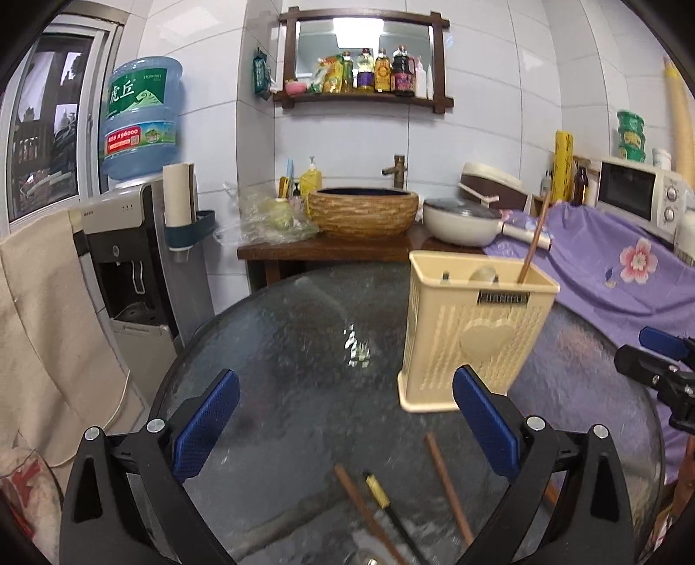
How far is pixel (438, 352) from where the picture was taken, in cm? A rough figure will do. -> 23 cm
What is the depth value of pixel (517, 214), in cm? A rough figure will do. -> 81 cm
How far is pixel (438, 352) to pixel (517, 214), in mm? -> 866 mm
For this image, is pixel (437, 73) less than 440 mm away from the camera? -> no
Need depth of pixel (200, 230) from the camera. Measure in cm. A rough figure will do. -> 66 cm
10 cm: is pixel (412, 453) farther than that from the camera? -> yes
